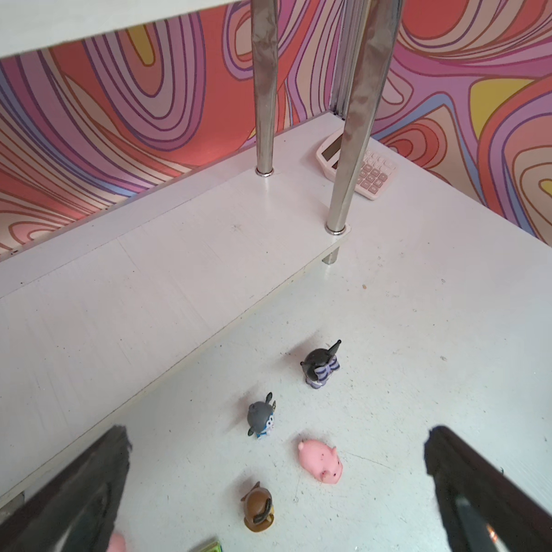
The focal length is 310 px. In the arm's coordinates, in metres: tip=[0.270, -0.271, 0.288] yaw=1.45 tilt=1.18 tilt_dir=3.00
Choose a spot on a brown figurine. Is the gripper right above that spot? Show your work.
Brown figurine: at (258, 509)
Where the gripper would land: (262, 514)
Error right in the picture ≈ -0.003 m
Error up in the picture ≈ 0.004 m
Picture right, in the arm's axes = (cos(yaw), sin(yaw)) = (cos(1.45), sin(1.45)) = (0.121, 0.993)
Picture up, in the arm's axes = (-sin(yaw), cos(yaw)) = (-0.993, 0.121)
Move = error right × picture right + error up × picture up = -0.003 × (0.121, 0.993) + 0.004 × (-0.993, 0.121) = (-0.004, -0.002) m
Goal = tip + move = (0.270, -0.271) + (-0.004, -0.002) = (0.266, -0.273) m
Length of the move = √((-0.004)² + (-0.002)²) = 0.004 m
Lined up (within 0.02 m)? 0.004 < 0.02, so yes
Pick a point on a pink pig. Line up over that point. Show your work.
Pink pig: at (321, 461)
Where the gripper would land: (262, 514)
Error right in the picture ≈ 0.059 m
Error up in the picture ≈ 0.041 m
Picture right, in the arm's axes = (cos(yaw), sin(yaw)) = (cos(1.45), sin(1.45)) = (0.121, 0.993)
Picture up, in the arm's axes = (-sin(yaw), cos(yaw)) = (-0.993, 0.121)
Move = error right × picture right + error up × picture up = 0.059 × (0.121, 0.993) + 0.041 × (-0.993, 0.121) = (-0.034, 0.064) m
Goal = tip + move = (0.270, -0.271) + (-0.034, 0.064) = (0.236, -0.207) m
Length of the move = √((-0.034)² + 0.064²) = 0.072 m
Already lined up (within 0.02 m)? 0.072 ≥ 0.02, so no
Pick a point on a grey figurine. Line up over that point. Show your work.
Grey figurine: at (260, 418)
Where the gripper would land: (262, 514)
Error right in the picture ≈ -0.003 m
Error up in the picture ≈ 0.075 m
Picture right, in the arm's axes = (cos(yaw), sin(yaw)) = (cos(1.45), sin(1.45)) = (0.121, 0.993)
Picture up, in the arm's axes = (-sin(yaw), cos(yaw)) = (-0.993, 0.121)
Move = error right × picture right + error up × picture up = -0.003 × (0.121, 0.993) + 0.075 × (-0.993, 0.121) = (-0.075, 0.006) m
Goal = tip + move = (0.270, -0.271) + (-0.075, 0.006) = (0.195, -0.265) m
Length of the move = √((-0.075)² + 0.006²) = 0.075 m
Already lined up (within 0.02 m)? 0.075 ≥ 0.02, so no
